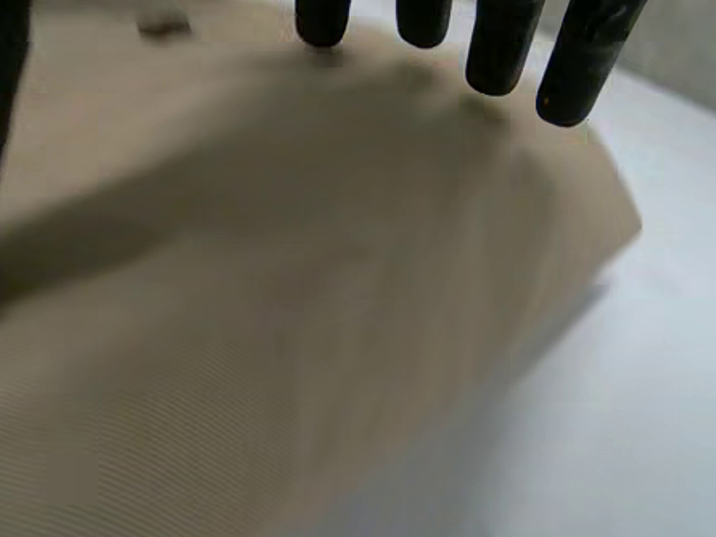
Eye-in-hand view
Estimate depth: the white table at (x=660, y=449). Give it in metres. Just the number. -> 0.210
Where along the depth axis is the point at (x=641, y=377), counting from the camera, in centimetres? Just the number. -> 23.8
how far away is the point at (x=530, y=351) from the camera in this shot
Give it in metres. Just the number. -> 0.231
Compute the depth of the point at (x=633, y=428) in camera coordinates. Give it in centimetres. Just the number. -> 21.4
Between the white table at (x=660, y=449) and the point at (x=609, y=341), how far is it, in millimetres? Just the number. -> 49
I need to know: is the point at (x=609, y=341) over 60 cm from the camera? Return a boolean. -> False
